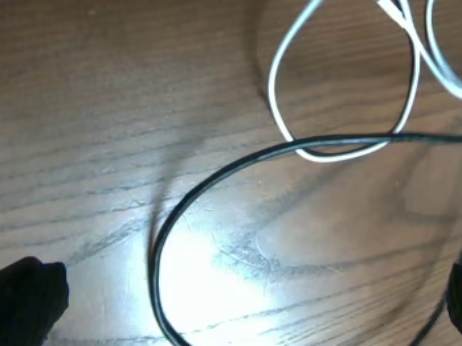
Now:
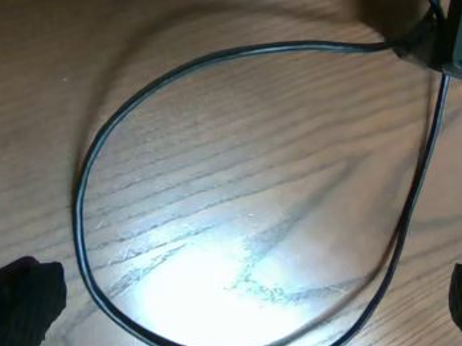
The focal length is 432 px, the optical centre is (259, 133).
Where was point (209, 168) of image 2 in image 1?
[226, 128]
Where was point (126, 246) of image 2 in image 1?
[130, 195]
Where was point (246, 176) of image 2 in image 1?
[261, 142]
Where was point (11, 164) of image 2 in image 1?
[25, 93]
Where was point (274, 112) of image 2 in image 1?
[299, 82]
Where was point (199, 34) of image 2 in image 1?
out of view
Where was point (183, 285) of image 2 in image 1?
[182, 243]
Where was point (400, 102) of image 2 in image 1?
[424, 91]
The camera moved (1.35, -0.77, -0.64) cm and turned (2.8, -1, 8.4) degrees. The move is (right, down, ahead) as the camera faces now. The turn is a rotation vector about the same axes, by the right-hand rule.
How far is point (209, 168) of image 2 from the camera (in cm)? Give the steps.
In image 1: (226, 128)
Lens distortion: small
With the camera's turn undone = (226, 128) rotated by (-2.8, 1, -8.4) degrees = (235, 153)
Shift in x = 235 − 209 = 26 px
Pixels from centre = 235 − 259 = -24 px
Depth = (focal length × move right − pixels from centre × move ahead) / shift = (432 × 1.35 − (-24) × (-0.64)) / 26 = (583.2 − 15.36) / 26 = 567.84 / 26 = 21.8 cm
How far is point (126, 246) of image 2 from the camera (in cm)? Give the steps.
In image 1: (130, 195)
Lens distortion: small
With the camera's turn undone = (130, 195) rotated by (-2.8, 1, -8.4) degrees = (149, 234)
Shift in x = 149 − 126 = 23 px
Pixels from centre = 149 − 259 = -110 px
Depth = (focal length × move right − pixels from centre × move ahead) / shift = (432 × 1.35 − (-110) × (-0.64)) / 23 = (583.2 − 70.4) / 23 = 512.8 / 23 = 22.3 cm
